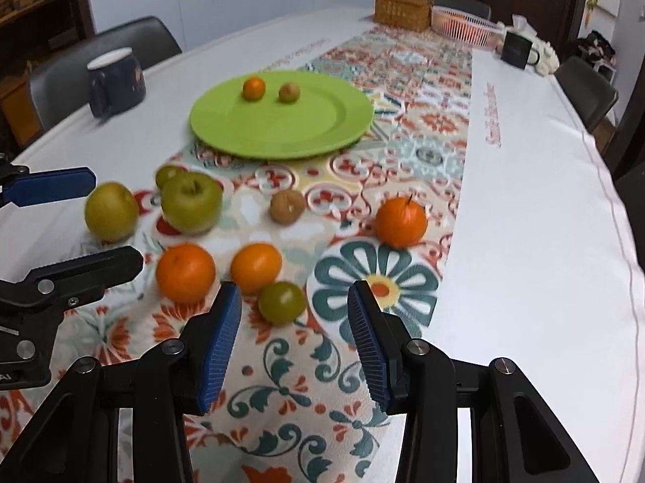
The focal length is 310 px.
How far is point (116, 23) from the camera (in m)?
0.80
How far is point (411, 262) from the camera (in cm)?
22.2
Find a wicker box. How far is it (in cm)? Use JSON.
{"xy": [403, 12], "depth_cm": 74.2}
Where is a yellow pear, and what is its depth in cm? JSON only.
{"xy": [111, 211], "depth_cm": 20.9}
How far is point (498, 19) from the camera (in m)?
1.56
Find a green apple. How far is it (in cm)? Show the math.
Position in the image: (192, 202)
Edge pixels: (180, 233), (194, 170)
Size in pixels = sqrt((194 - 180)^2 + (233 - 170)^2) = 65 px
Real size: about 4.9 cm
Distance from the camera = focal length * real size / size in pixels = 310 * 4.9 / 65 = 23.4 cm
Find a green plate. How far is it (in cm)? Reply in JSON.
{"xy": [315, 133], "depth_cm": 33.3}
